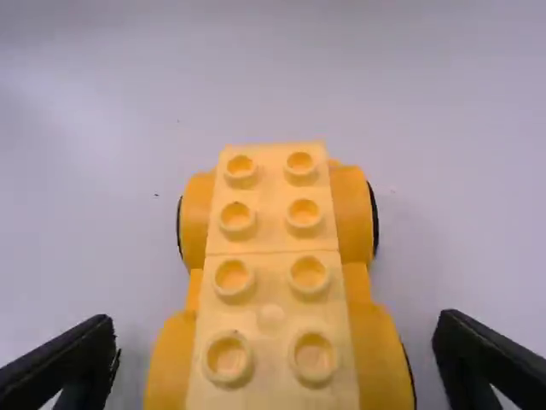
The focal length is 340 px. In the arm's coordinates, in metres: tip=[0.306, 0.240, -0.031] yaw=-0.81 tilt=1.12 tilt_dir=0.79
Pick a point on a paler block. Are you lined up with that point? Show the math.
Paler block: at (274, 345)
Where the gripper would land if it went straight down: (276, 331)
Gap right in the picture ≈ 0.001 m
Gap up in the picture ≈ -0.012 m
Picture right, in the arm's axes = (cos(yaw), sin(yaw)) = (cos(-0.81), sin(-0.81)) = (0.689, -0.724)
Picture up, in the arm's axes = (-sin(yaw), cos(yaw)) = (0.724, 0.689)
Move = gap right * picture right + gap up * picture up = 0.001 * (0.689, -0.724) + (-0.012) * (0.724, 0.689) = (-0.008, -0.009) m
New position = tip + move = (0.306, 0.240) + (-0.008, -0.009) = (0.298, 0.231) m
Length of the move = sqrt((-0.008)^2 + (-0.009)^2) = 0.012 m
Lined up (within 0.02 m)? 0.012 < 0.02, so yes
